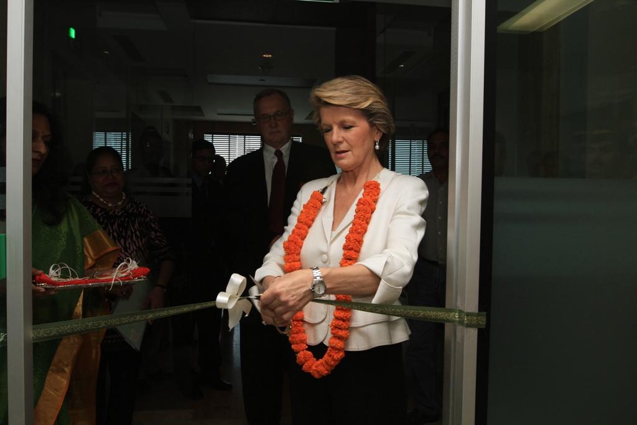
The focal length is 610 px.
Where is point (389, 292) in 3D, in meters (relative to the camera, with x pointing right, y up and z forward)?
(0.20, -0.23, 1.77)

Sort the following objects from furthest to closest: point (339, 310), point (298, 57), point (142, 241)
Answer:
point (298, 57) > point (142, 241) > point (339, 310)

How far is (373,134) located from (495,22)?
50 centimetres

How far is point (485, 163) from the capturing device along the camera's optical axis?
6.10ft

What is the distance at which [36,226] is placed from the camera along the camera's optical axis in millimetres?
2172

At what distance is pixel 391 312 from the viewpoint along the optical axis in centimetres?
179

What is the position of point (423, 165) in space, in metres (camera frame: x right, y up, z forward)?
(0.58, 0.26, 3.40)

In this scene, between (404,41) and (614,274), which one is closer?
(614,274)

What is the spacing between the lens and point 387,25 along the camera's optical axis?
138 inches

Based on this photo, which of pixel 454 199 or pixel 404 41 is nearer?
pixel 454 199

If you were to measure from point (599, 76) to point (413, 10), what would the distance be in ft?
5.21

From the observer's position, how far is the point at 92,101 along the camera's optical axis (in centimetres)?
366

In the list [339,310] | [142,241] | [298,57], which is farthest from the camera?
[298,57]

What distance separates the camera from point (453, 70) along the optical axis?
6.18ft

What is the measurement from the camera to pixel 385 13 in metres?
3.52

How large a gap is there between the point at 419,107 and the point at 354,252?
183cm

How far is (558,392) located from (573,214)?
622mm

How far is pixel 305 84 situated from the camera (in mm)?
3766

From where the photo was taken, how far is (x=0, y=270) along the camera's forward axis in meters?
1.74

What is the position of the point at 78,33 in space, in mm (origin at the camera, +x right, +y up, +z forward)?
(-1427, 1063, 3625)

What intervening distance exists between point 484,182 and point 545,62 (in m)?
0.54

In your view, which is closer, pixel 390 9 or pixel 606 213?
pixel 606 213

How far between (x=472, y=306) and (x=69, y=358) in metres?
1.44
